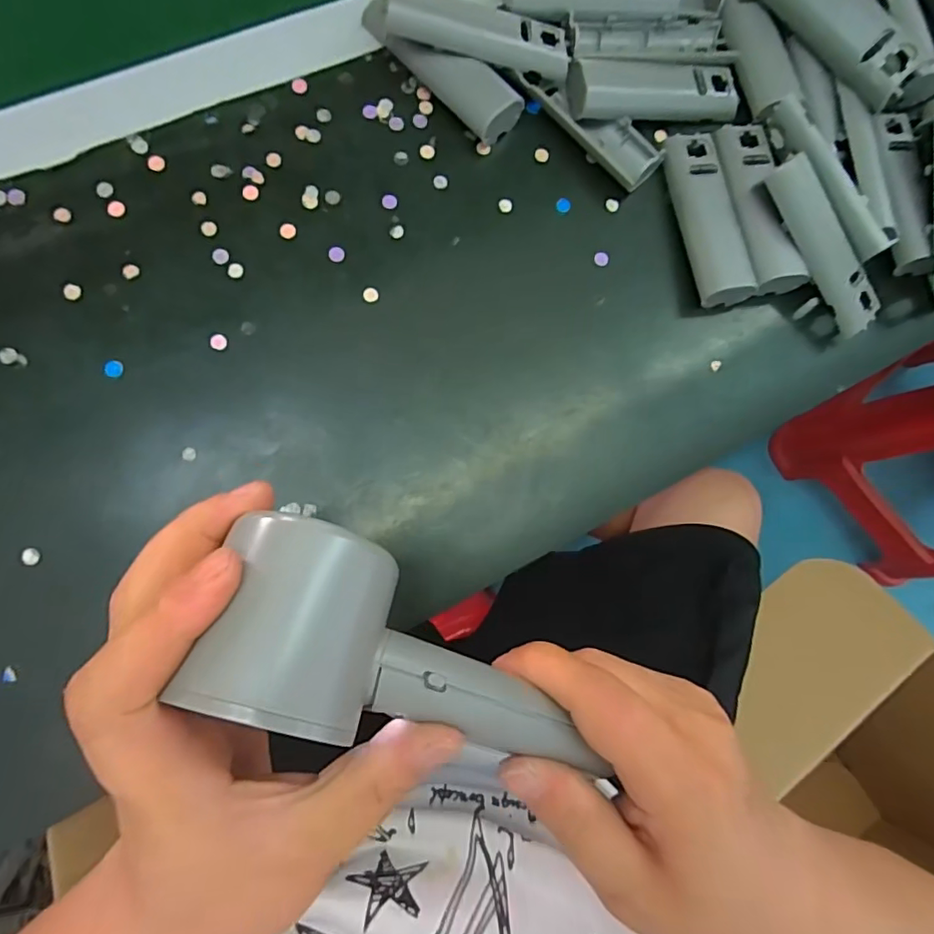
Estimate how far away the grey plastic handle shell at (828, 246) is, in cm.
31.0
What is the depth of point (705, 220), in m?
0.314
